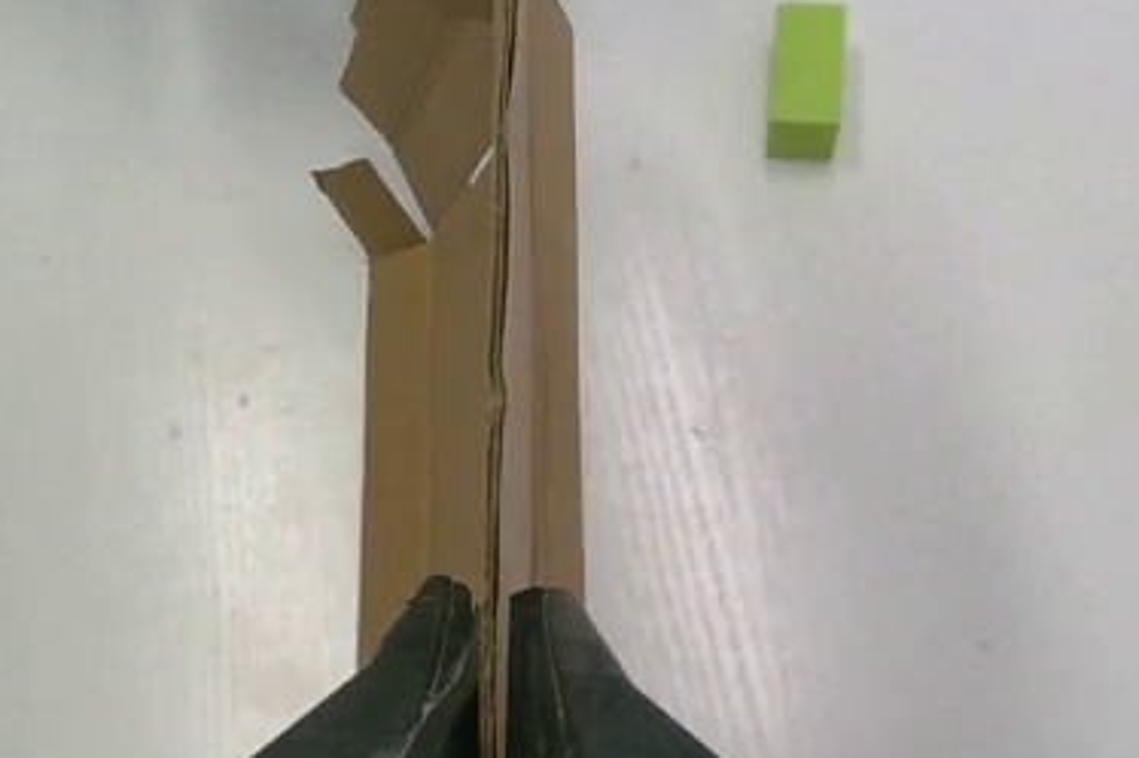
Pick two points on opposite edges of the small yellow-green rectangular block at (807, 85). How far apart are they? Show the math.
Real span ≈ 5.5 cm
Edges: (802, 159), (813, 4)
Span in pixels = √((813 - 802)² + (159 - 4)²) = 155 px
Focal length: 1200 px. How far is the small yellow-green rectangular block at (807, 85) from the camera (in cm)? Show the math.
Distance from the camera = focal length · real span / span in pixels = 1200 · 5.5 / 155 = 42.6 cm
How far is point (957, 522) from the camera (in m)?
0.398
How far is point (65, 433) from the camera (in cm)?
44.2
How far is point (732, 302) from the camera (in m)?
0.428
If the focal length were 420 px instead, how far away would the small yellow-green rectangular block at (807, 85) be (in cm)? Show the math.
Distance from the camera = focal length · real span / span in pixels = 420 · 5.5 / 155 = 14.9 cm
